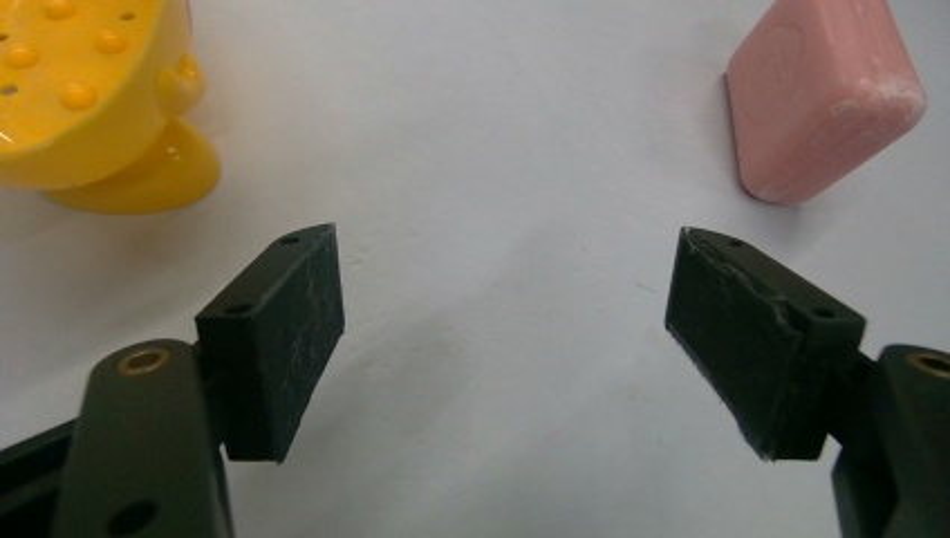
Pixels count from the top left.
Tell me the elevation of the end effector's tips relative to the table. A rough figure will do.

43 mm.

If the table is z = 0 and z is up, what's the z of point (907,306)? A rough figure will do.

0 mm.

